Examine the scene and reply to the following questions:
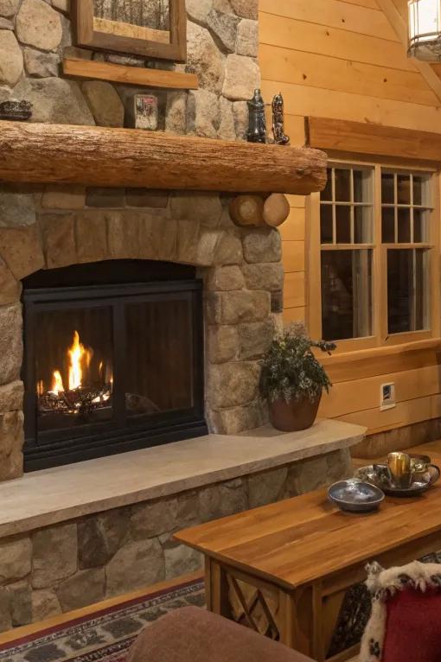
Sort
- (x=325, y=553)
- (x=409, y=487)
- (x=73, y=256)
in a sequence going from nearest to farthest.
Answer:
(x=325, y=553), (x=409, y=487), (x=73, y=256)

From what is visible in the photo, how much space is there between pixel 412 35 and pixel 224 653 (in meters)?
3.03

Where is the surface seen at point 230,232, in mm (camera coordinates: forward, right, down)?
(4270, 49, -496)

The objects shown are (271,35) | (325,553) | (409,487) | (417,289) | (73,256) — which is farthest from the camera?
(417,289)

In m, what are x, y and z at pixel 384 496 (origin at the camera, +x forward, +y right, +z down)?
(3.11, 0.57, 0.57)

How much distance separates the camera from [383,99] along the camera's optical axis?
212 inches

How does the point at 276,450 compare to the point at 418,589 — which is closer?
the point at 418,589

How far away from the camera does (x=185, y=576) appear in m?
3.77

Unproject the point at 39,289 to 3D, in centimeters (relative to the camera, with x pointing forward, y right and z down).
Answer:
(370, -78, -18)

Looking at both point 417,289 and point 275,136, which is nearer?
point 275,136

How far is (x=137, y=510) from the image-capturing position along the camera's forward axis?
141 inches

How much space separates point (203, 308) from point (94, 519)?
4.18 feet

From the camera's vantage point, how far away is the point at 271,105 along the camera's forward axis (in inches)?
174

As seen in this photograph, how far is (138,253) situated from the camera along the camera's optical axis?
12.9 ft

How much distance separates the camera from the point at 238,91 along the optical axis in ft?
13.8

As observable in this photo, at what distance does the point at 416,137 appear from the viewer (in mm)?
5559

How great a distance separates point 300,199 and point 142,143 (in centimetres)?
161

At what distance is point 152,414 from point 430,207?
9.16 ft

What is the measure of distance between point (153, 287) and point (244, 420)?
824 mm

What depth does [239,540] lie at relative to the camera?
274 cm

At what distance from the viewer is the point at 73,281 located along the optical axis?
3.86m

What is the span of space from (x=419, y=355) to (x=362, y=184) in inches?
47.8

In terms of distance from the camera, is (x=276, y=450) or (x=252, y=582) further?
(x=276, y=450)
